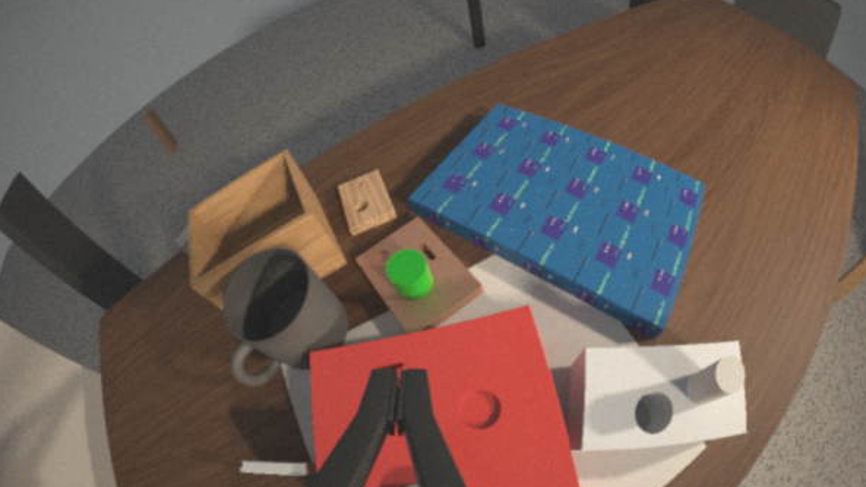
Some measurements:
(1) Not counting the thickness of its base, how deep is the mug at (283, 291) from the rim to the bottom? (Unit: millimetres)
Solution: 66 mm
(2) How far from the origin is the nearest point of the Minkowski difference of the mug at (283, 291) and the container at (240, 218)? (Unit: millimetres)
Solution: 4 mm
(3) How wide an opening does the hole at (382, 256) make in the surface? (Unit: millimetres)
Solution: 13 mm
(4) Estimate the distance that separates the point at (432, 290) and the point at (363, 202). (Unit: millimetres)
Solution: 128 mm
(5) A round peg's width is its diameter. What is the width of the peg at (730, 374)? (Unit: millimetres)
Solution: 22 mm
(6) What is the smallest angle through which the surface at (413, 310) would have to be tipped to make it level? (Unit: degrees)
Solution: 0°
